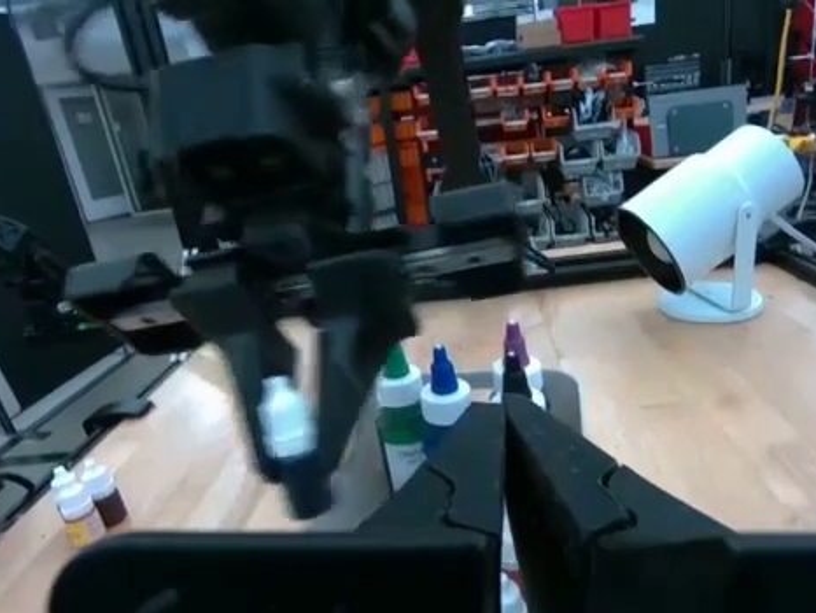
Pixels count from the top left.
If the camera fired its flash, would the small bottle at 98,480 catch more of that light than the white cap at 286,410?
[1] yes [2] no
2
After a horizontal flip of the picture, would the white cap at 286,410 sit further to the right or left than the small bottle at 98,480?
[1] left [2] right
1
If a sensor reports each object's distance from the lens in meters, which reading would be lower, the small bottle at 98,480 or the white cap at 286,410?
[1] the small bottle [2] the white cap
2
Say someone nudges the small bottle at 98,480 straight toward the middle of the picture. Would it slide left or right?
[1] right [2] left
1
